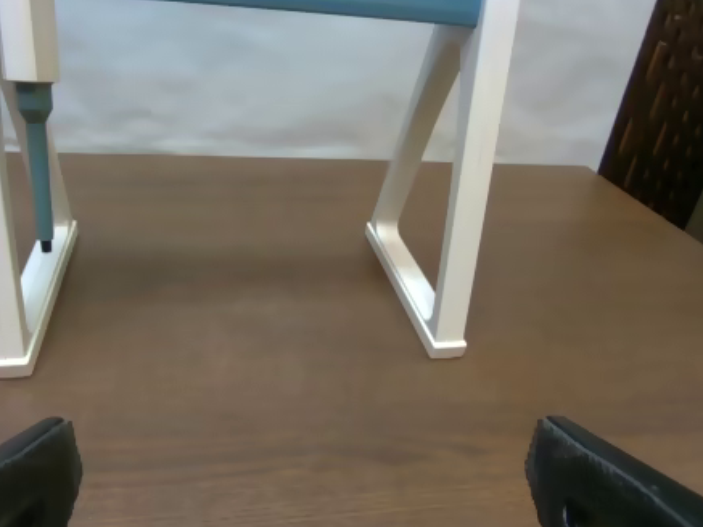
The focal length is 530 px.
In this image, the depth of the pipette located at (34, 122) is roughly 24.8 centimeters.
Between the spot at (391, 299) and the spot at (476, 111), the nearer to the camera turns out to be the spot at (476, 111).
Comparing how far the spot at (251, 171) and the spot at (137, 206) are from the camera, the nearer is the spot at (137, 206).
